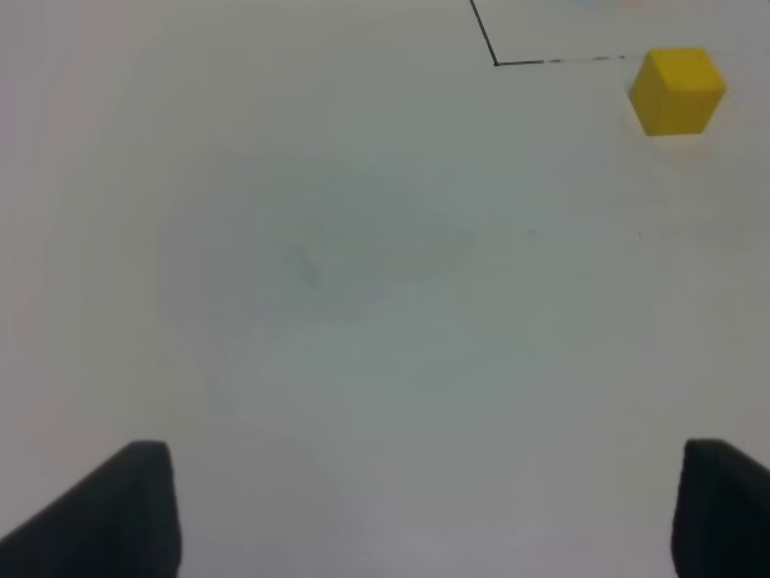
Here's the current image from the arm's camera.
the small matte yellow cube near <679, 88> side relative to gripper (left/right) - right
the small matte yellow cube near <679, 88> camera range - 48cm
